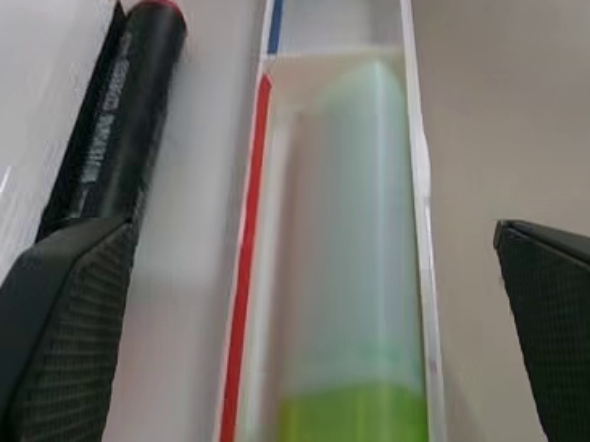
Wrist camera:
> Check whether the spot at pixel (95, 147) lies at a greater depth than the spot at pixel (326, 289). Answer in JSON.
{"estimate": true}
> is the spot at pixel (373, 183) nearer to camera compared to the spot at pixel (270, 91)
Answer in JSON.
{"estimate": true}
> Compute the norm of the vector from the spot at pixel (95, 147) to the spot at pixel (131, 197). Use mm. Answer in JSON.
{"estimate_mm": 17}
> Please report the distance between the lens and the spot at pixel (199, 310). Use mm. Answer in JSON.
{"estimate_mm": 138}
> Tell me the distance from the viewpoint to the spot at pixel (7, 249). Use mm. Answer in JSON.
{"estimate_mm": 139}
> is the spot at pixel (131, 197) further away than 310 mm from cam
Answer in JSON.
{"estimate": false}
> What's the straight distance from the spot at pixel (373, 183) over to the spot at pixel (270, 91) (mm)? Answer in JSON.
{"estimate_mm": 46}
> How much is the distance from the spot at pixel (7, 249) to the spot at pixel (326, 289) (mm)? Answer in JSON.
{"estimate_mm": 72}
